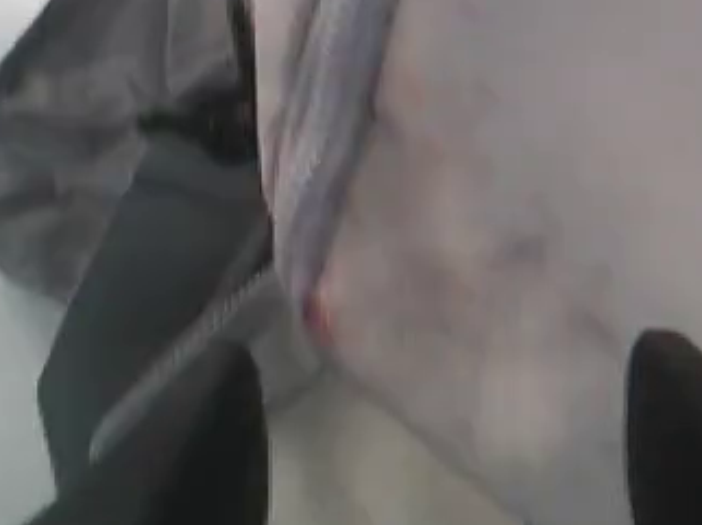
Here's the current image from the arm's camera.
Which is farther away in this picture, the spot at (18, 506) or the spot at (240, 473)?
the spot at (18, 506)
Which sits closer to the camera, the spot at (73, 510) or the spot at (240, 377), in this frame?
the spot at (73, 510)
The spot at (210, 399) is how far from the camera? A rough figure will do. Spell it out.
four inches
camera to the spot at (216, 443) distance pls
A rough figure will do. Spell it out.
four inches
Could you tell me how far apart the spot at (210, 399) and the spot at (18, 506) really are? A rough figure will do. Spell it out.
ten inches
